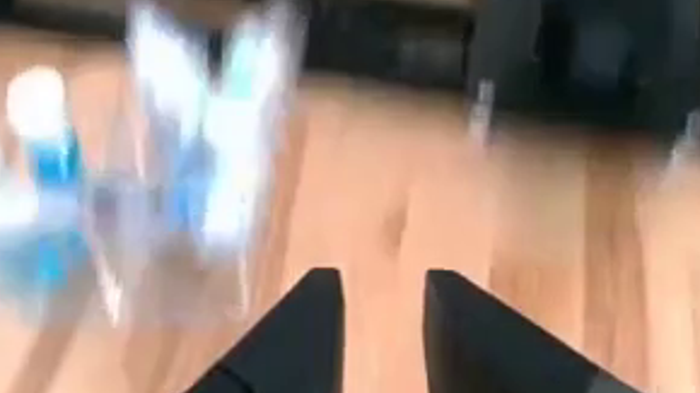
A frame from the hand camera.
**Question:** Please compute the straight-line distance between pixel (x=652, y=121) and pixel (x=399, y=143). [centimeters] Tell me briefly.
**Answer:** It's about 13.1 centimeters.

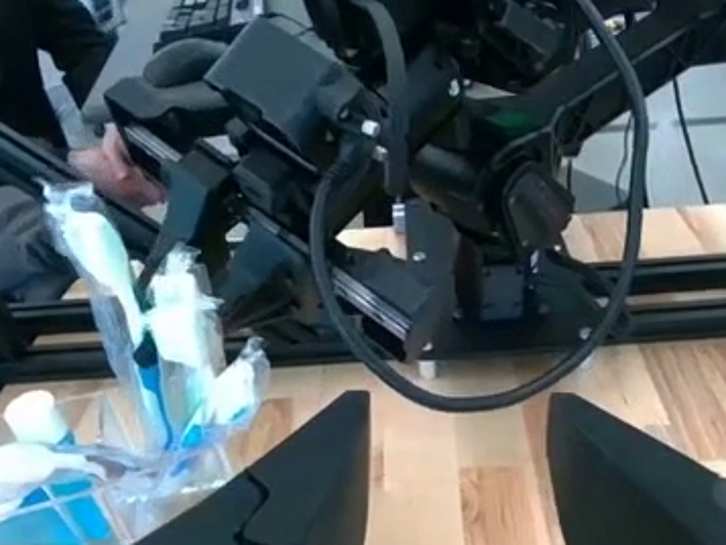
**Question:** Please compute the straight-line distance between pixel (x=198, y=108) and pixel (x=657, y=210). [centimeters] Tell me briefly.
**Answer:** It's about 43.8 centimeters.

